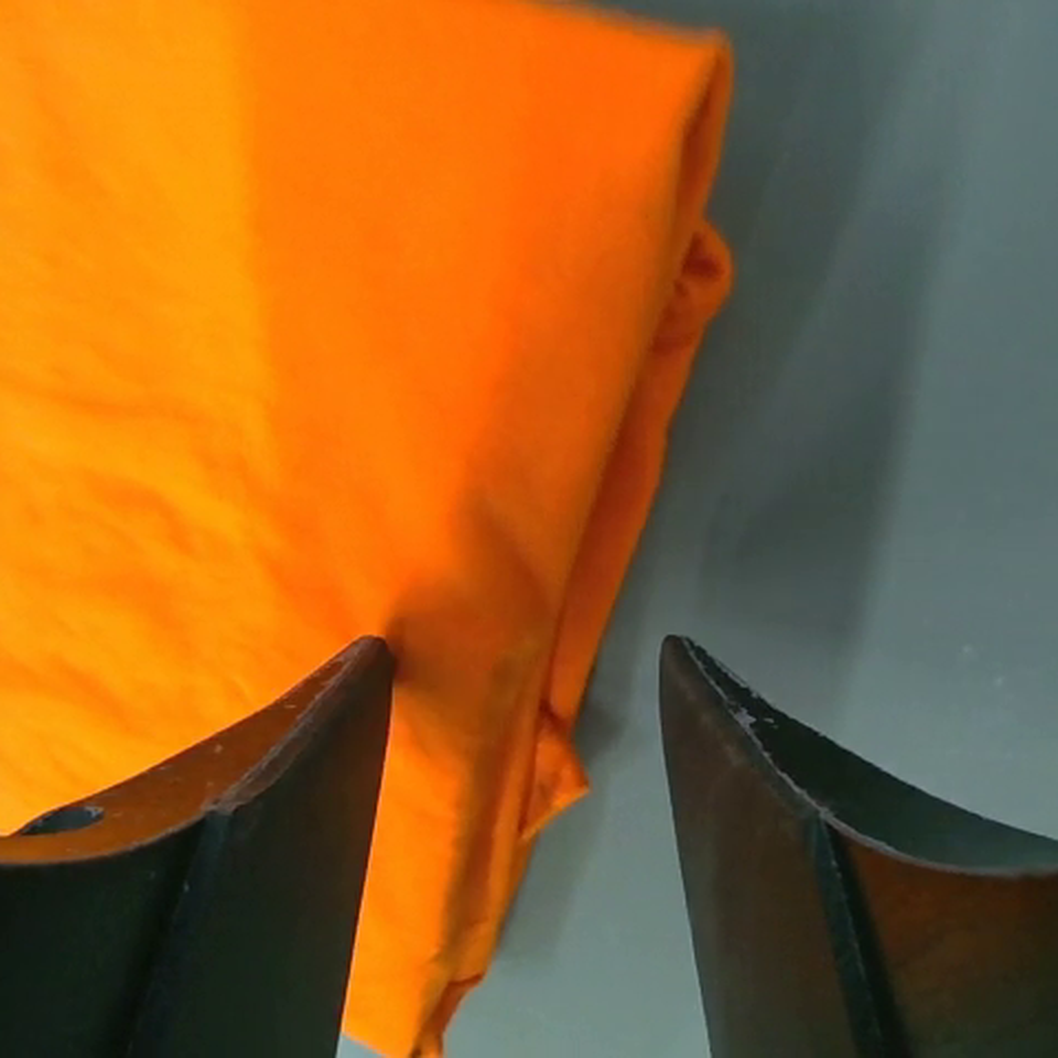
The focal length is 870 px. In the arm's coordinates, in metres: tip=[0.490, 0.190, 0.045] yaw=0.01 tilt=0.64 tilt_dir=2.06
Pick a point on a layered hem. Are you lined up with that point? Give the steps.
Layered hem: pixel (578, 662)
Spot straight below the gripper: (522, 653)
Gap right in the image ≈ 0.007 m
Gap up in the image ≈ -0.004 m
Image right, in the arm's axes = (cos(yaw), sin(yaw)) = (cos(0.01), sin(0.01)) = (1.000, 0.010)
Image up, in the arm's axes = (-sin(yaw), cos(yaw)) = (-0.010, 1.000)
Move = gap right × image right + gap up × image up = 0.007 × (1.000, 0.010) + (-0.004) × (-0.010, 1.000) = (0.007, -0.004) m
Goal = tip + move = (0.490, 0.190) + (0.007, -0.004) = (0.497, 0.186) m
Length of the move = √(0.007² + (-0.004)²) = 0.008 m
Lined up (within 0.02 m)? 0.008 < 0.02, so yes
